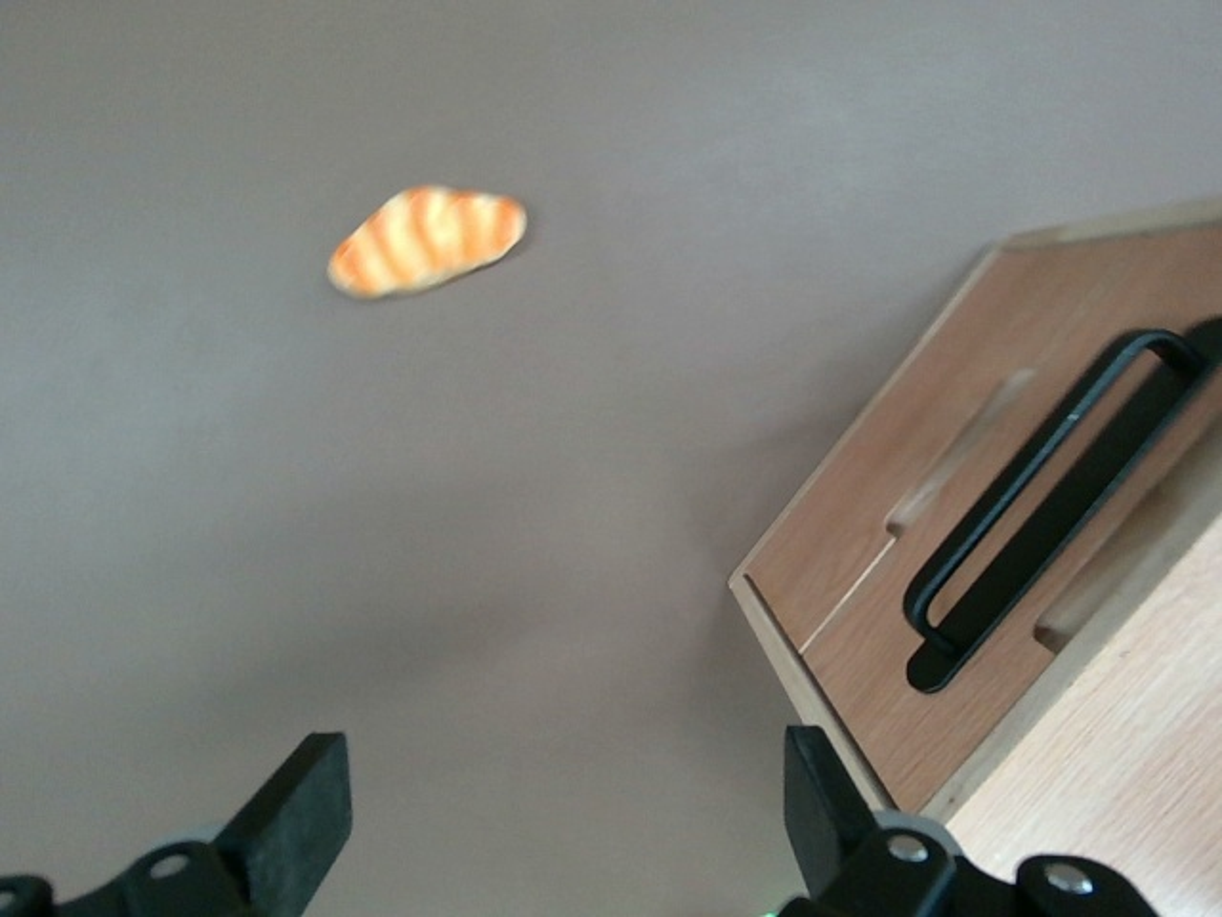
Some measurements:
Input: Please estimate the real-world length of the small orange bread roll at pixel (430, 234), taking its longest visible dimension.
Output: 0.140 metres
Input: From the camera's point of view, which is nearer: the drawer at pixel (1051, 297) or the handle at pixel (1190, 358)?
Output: The handle
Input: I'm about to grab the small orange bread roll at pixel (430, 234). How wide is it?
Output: 0.064 metres
